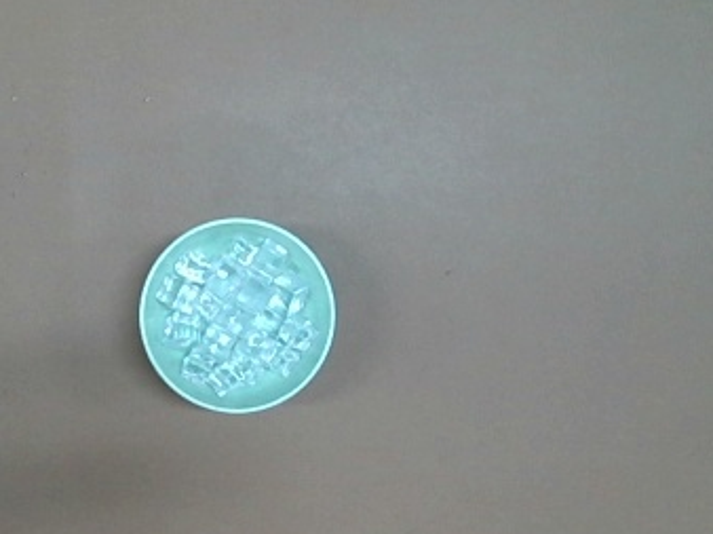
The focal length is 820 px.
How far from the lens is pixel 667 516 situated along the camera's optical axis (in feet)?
2.21

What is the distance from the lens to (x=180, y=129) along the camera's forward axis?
59.4 cm

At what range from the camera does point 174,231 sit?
596mm

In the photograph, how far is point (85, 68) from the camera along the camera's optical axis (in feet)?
1.91

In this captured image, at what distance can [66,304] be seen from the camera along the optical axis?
585 millimetres

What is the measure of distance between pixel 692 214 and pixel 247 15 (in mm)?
363

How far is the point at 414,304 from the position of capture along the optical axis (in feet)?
2.06

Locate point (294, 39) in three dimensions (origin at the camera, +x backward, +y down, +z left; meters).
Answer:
(-0.605, -0.162, 0.046)

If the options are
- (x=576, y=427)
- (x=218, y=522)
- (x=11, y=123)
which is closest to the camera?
(x=11, y=123)

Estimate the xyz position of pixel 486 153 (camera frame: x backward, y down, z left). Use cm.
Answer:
(-63.3, -8.2, -9.3)

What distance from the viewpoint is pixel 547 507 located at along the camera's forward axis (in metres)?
0.66

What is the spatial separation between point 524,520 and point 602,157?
0.28 metres

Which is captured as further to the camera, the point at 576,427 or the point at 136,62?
the point at 576,427

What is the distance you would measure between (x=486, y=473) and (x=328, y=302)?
7.77 inches

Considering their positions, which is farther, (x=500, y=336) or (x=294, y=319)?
(x=500, y=336)

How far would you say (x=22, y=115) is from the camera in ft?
1.88

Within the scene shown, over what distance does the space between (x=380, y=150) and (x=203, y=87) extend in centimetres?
13.7
